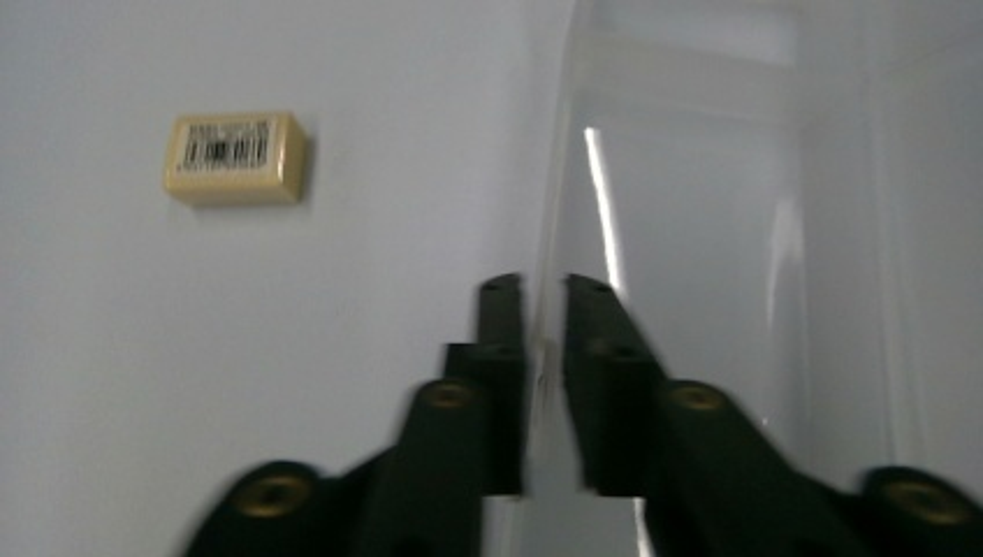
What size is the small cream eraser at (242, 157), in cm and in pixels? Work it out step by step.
Real size ~ 3.5 cm
Edges: (168, 157), (302, 157)
Size in pixels = 302 - 168 = 134 px
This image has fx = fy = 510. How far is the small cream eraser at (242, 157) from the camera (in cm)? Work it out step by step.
Distance from the camera = focal length * real size / size in pixels = 510 * 3.5 / 134 = 13.3 cm
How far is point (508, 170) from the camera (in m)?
0.141
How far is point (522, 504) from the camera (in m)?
0.105
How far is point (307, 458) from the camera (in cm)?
12.2
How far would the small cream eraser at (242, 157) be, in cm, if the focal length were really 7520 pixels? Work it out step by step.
Distance from the camera = focal length * real size / size in pixels = 7520 * 3.5 / 134 = 196.4 cm
